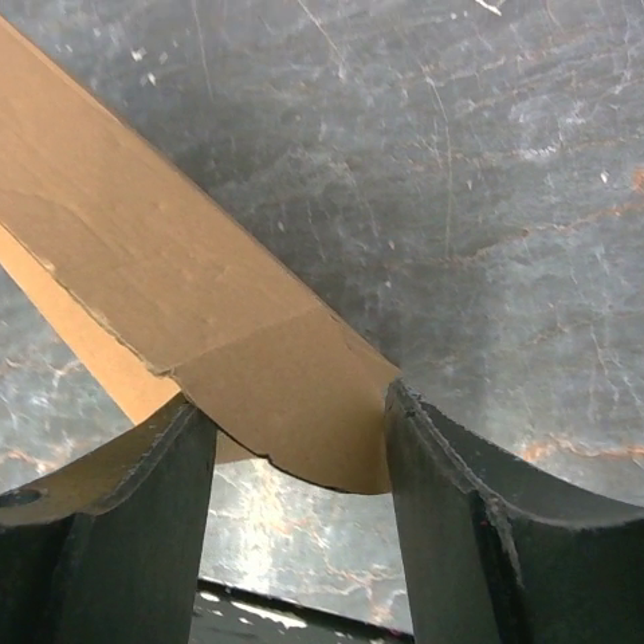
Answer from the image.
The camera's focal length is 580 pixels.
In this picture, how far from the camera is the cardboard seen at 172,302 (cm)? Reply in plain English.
Somewhere near 14.7 centimetres.
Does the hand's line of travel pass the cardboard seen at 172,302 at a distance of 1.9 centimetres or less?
no
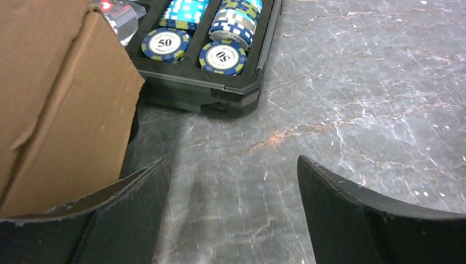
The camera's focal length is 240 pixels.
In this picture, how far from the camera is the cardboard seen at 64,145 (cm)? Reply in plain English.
Somewhere near 10.3 centimetres.
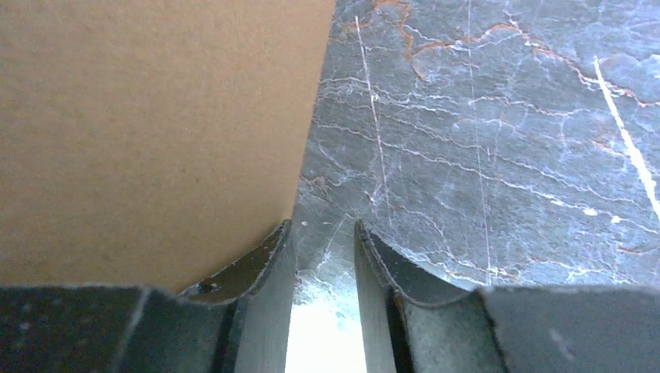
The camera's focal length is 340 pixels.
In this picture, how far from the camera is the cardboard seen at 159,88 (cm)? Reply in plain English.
Somewhere near 8.9 centimetres.
